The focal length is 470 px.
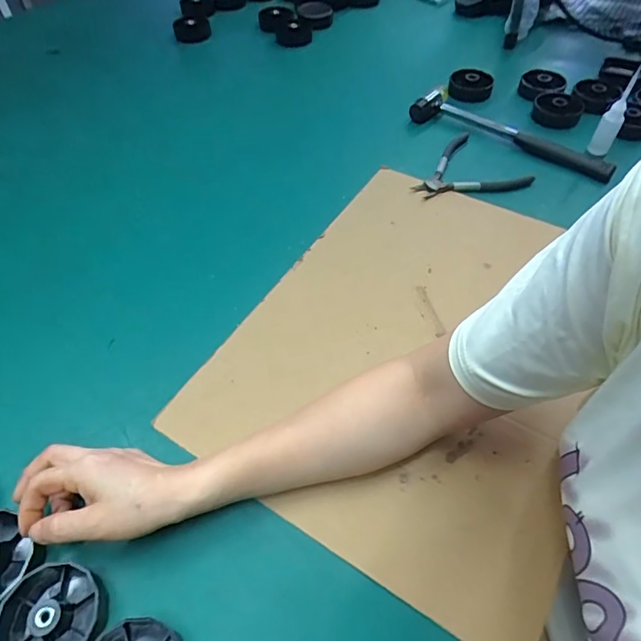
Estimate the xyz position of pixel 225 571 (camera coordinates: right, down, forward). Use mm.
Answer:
(-71, 187, 348)

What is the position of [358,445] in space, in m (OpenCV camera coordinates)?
(0.029, 0.097, 0.363)

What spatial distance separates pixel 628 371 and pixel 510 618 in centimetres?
19.9

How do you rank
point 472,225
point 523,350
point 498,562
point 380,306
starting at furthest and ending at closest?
point 472,225 → point 380,306 → point 498,562 → point 523,350

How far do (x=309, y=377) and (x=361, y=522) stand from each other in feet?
0.462

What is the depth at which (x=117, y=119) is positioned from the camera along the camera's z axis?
3.097ft

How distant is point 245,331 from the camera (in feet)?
1.550

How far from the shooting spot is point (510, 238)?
0.536 m

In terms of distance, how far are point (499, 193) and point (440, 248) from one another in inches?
5.02

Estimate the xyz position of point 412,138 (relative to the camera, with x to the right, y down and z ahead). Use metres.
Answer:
(0.131, -0.260, 0.667)

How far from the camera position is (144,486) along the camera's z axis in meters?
0.334

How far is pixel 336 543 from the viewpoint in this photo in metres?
0.357

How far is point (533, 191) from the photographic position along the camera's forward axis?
581 mm

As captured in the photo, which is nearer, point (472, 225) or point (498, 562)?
point (498, 562)

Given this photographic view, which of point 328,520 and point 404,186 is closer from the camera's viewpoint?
point 328,520

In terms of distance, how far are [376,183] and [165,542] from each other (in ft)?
1.488

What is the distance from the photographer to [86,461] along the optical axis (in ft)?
1.109

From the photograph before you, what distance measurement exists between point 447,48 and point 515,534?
851 mm

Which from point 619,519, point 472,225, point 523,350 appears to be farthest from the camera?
point 472,225

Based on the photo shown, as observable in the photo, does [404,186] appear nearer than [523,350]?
No

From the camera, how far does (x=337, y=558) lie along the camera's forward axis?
351mm

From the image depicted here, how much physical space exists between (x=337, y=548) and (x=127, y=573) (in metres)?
0.158

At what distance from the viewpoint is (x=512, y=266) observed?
51.4 centimetres
